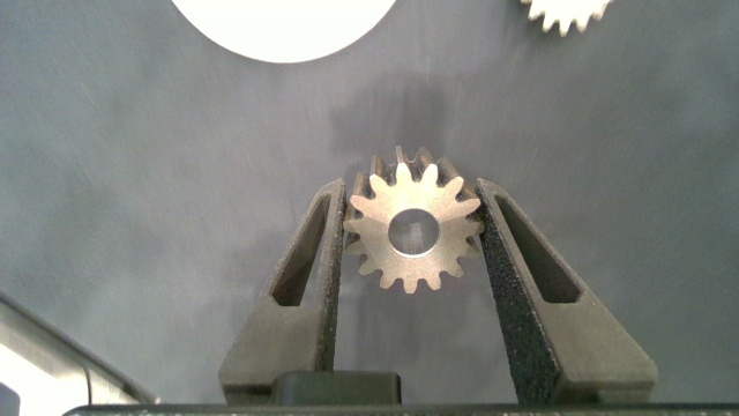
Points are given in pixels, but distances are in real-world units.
[request] Distance of the point at 702,130 relative to the point at 473,82?
[reply] Around 11.9 centimetres.
[request] Distance of the point at 367,193 relative to the point at 134,378?
[reply] Around 25.0 centimetres.
[request] Distance of the point at 505,30 relative to the point at 714,156?
[reply] Around 12.7 centimetres.
[request] Need depth of the point at 714,156 from the camera.
[reply] Around 19.3 centimetres.
[request] Depth to the point at 134,378, please.
[reply] Around 25.4 centimetres.
[request] How far into the scene is the point at 702,130, counting from the camera?
[reply] Around 19.0 centimetres.
